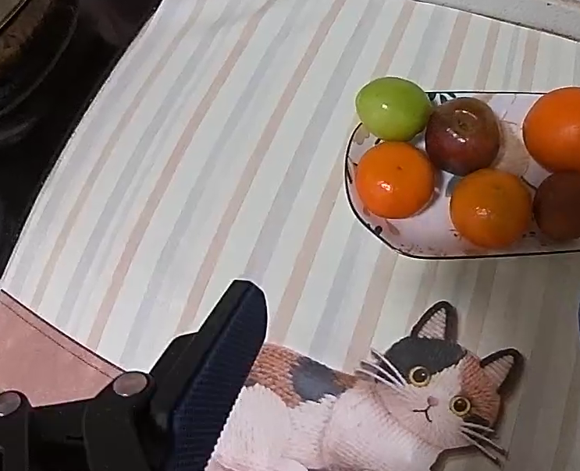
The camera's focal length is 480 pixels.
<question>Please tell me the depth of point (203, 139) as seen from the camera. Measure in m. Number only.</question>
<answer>0.463</answer>
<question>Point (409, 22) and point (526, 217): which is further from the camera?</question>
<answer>point (409, 22)</answer>
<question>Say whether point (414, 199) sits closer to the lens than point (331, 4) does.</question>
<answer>Yes</answer>
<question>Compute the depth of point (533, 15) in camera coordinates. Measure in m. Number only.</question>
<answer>0.426</answer>
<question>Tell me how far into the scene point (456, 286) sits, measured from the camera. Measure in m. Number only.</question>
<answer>0.368</answer>
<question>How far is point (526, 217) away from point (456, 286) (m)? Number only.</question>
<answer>0.080</answer>
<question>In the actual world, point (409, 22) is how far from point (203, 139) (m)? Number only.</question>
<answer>0.254</answer>
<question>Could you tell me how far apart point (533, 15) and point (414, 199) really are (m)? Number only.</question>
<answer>0.274</answer>
